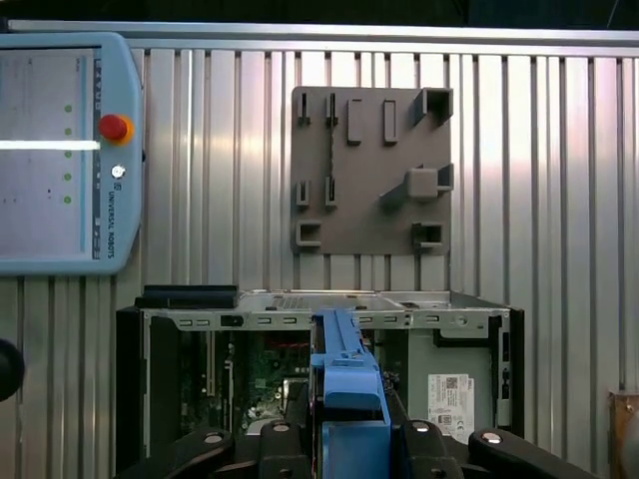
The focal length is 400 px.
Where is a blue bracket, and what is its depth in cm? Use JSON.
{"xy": [355, 446], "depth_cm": 12.0}
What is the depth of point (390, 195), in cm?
45.1
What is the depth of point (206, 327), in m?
0.341
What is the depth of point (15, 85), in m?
0.479
